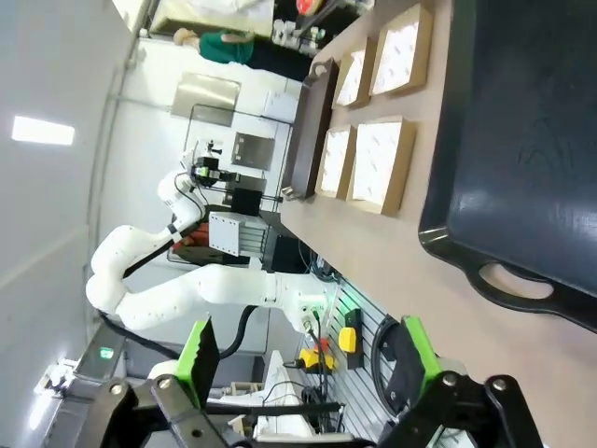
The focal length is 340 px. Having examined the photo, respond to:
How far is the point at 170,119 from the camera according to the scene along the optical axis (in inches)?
152.97

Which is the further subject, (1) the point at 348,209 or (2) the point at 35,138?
(2) the point at 35,138

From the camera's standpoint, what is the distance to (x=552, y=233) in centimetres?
22.9

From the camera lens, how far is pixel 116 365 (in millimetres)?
3504

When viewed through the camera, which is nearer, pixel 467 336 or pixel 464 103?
pixel 467 336

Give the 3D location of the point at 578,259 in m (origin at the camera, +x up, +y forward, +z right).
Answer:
(-0.022, 0.200, 0.219)

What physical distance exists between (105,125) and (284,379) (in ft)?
12.306

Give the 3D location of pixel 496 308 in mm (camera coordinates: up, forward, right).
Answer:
(-74, 284, 191)

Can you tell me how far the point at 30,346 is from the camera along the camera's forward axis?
213.4cm

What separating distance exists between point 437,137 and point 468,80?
0.084 metres

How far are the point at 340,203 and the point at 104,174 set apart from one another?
4021 millimetres

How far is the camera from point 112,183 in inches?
149.07

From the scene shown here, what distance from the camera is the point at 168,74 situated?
12.487ft

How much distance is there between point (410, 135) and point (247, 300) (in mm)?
681

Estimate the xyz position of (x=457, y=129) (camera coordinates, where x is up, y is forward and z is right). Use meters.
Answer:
(0.120, 0.354, 0.185)

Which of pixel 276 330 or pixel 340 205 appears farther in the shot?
pixel 276 330

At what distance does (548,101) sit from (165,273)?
443.8 centimetres

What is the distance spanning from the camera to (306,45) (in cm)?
286.3

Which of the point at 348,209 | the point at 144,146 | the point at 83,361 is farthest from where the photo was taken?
the point at 144,146

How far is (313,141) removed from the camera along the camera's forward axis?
90.1cm

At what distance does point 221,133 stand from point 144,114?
104.5cm

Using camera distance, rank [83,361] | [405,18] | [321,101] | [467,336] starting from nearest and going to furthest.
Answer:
1. [467,336]
2. [405,18]
3. [321,101]
4. [83,361]

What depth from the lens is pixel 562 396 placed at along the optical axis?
19.0 centimetres
